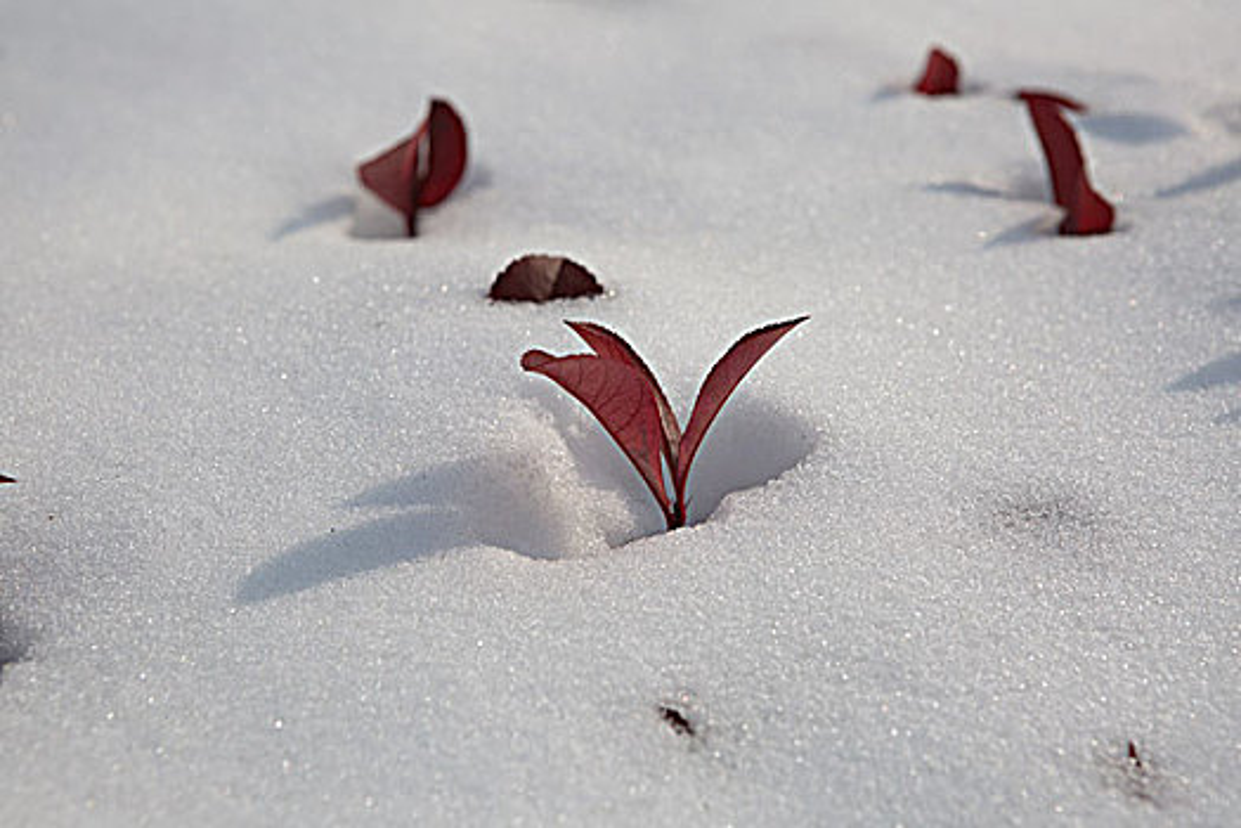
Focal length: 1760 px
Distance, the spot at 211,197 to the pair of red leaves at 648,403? 0.160 metres
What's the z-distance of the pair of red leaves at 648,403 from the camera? 0.316 metres
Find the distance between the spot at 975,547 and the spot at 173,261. 0.192 metres
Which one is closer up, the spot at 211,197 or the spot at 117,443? The spot at 117,443
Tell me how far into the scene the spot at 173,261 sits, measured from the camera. 0.395 metres
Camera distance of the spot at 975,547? 0.312 metres
